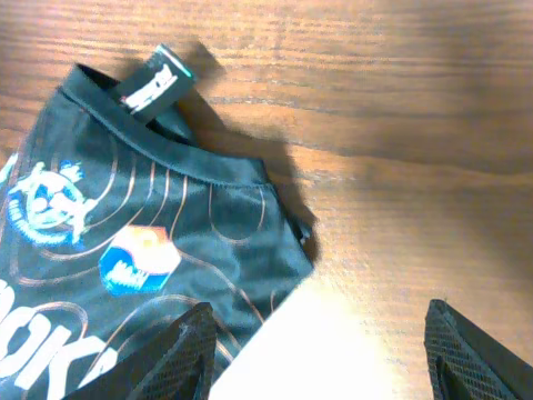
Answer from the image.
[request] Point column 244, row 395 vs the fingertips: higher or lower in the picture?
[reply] lower
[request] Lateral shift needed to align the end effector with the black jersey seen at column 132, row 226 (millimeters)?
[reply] 98 mm to the left
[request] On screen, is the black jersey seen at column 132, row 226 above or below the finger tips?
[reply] above
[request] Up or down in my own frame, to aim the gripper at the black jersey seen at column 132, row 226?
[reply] down
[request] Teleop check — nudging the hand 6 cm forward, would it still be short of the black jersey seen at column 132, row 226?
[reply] yes
